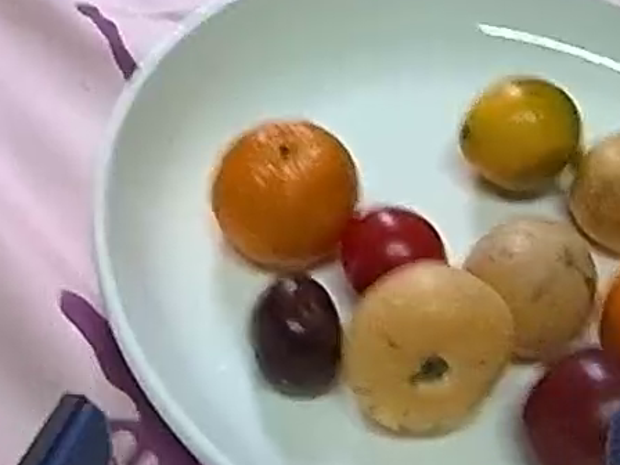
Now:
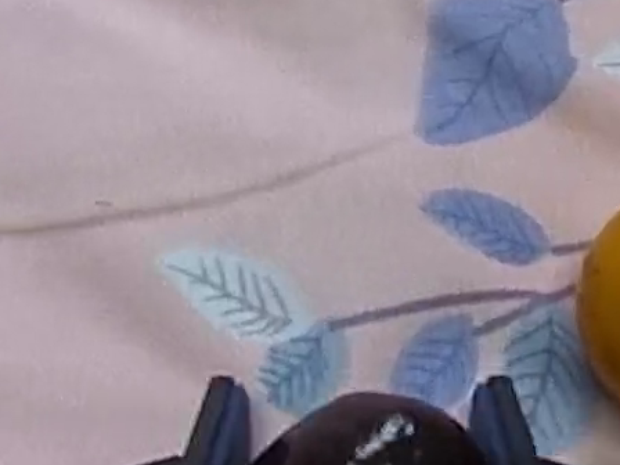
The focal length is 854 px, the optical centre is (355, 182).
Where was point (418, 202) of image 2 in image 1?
out of view
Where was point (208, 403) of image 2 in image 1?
out of view
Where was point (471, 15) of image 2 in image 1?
out of view
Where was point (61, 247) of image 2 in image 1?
out of view
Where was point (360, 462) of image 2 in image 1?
out of view
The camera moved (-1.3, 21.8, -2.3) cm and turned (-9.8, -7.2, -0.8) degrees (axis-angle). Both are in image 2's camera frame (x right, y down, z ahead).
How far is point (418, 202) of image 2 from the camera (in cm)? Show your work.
In image 1: out of view, so can't triangulate
Estimated depth ~ 14.7 cm
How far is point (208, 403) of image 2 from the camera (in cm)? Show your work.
In image 1: out of view, so can't triangulate
Estimated depth ~ 11.3 cm
